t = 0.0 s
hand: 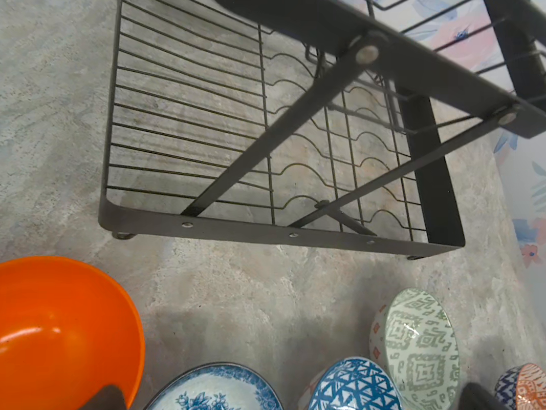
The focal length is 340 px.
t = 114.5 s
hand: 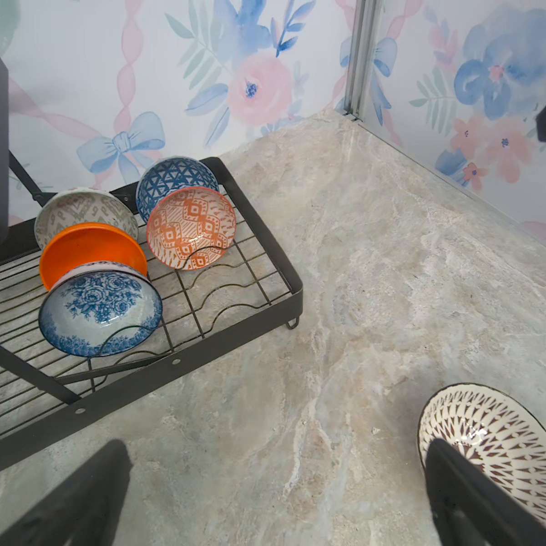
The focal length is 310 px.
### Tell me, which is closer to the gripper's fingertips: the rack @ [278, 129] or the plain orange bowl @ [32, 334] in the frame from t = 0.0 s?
rack

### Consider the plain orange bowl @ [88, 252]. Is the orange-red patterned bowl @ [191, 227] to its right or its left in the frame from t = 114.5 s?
right

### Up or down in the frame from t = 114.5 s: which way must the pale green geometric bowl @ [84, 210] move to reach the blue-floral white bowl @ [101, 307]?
down

